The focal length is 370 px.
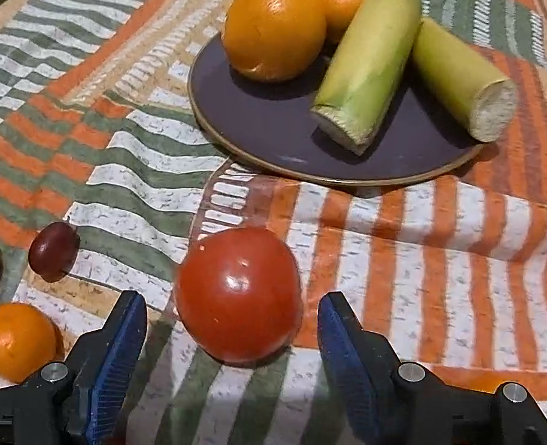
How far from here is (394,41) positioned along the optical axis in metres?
0.172

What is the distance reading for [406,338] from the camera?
0.129 meters

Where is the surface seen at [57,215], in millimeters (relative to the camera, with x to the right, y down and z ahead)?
(-111, -3, 168)

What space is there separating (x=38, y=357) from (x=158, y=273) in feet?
0.202

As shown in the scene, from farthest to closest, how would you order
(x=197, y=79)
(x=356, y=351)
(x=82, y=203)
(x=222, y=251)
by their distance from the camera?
(x=197, y=79)
(x=82, y=203)
(x=222, y=251)
(x=356, y=351)

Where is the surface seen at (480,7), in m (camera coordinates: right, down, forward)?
(0.219, -0.213, 0.287)

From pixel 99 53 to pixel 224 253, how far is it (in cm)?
26.5

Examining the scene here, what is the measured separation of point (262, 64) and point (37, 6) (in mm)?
283

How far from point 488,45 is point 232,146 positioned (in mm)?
270

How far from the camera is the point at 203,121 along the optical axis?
0.191 meters

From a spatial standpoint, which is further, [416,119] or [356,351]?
[416,119]

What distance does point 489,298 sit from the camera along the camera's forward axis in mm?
140

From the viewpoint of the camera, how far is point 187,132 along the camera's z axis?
0.207 m

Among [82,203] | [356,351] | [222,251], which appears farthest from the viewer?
[82,203]

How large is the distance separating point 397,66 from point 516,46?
8.90 inches

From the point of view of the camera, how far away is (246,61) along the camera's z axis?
7.86 inches

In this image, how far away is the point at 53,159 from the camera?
18.6 cm

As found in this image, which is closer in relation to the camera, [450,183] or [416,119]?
[450,183]

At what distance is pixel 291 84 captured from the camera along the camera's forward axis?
8.52 inches

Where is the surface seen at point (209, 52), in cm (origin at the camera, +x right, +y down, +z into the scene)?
(-4.1, -11.6, 23.0)

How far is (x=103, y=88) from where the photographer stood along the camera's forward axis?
24.6cm

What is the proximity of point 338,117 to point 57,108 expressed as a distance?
0.689ft

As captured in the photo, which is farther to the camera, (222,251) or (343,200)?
(343,200)
